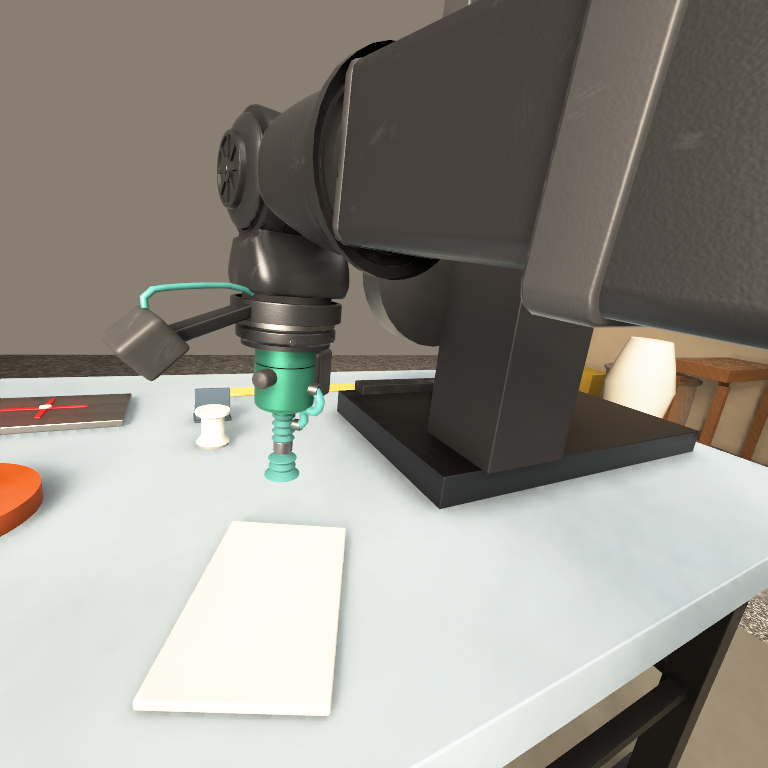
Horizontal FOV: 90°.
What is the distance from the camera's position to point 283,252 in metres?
0.214

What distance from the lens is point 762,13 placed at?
0.050 metres

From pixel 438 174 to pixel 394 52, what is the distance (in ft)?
0.141

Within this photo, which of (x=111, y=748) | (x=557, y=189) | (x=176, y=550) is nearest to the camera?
(x=557, y=189)

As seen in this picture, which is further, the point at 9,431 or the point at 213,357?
the point at 213,357

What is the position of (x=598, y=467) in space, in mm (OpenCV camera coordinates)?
(346, 135, 618)

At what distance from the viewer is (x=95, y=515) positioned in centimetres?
40.1

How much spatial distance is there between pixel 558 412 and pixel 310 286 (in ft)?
1.353

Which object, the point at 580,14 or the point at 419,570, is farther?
the point at 419,570

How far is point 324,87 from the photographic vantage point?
0.422 feet

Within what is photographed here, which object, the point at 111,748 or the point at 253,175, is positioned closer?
the point at 253,175

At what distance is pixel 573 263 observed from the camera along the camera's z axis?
6.9 centimetres

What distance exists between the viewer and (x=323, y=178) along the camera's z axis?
13.9 cm

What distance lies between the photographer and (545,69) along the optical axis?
8.0cm

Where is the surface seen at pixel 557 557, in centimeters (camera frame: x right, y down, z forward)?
(18.6, 18.6, 41.2)

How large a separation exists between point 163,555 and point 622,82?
0.435 m

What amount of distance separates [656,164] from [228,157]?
20.8 cm

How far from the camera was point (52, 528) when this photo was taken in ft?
1.233

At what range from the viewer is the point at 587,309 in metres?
0.069

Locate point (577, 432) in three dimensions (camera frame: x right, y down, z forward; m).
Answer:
(0.338, 0.085, 0.670)

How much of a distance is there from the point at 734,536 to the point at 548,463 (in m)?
0.232

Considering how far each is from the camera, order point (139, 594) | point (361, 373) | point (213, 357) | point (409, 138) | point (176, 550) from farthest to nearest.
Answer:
point (213, 357) > point (361, 373) > point (176, 550) > point (139, 594) > point (409, 138)

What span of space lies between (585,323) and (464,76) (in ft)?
0.232
